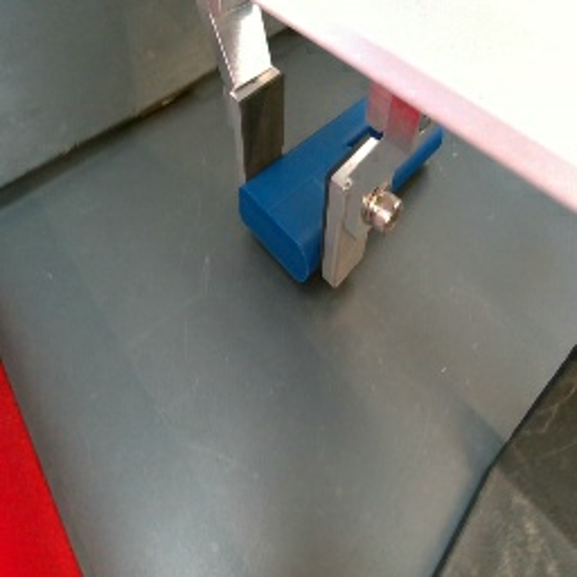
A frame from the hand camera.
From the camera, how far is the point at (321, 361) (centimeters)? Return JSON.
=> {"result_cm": 13}
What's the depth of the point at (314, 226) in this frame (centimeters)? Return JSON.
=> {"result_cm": 13}
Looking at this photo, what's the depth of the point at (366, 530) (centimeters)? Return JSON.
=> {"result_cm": 10}
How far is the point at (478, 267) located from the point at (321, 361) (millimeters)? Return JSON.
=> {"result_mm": 79}
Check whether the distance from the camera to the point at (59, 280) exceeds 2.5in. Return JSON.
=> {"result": true}
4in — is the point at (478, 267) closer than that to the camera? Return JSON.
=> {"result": false}
